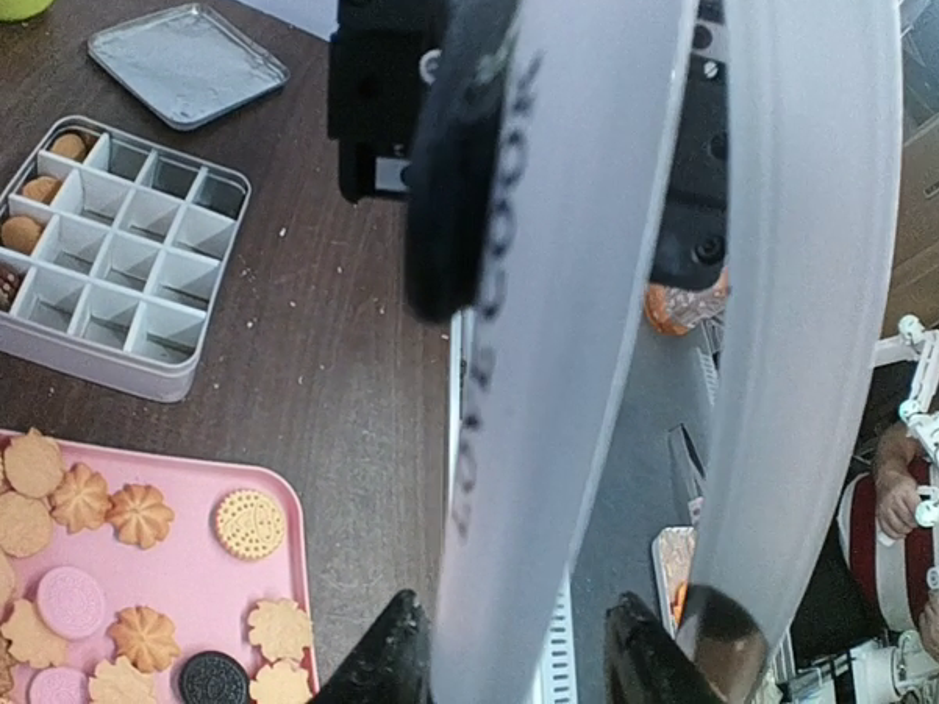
Turned upside down by a half turn, would the image show the white divided box at (122,270) in its left half?
A. no B. yes
A
Swiping the round golden cookie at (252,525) away from the gripper: right or left, from the camera's view?
A. right B. left
B
Pulling the white divided box at (122,270) toward the side edge of the photo it's farthest from: left or right?
A. left B. right
B
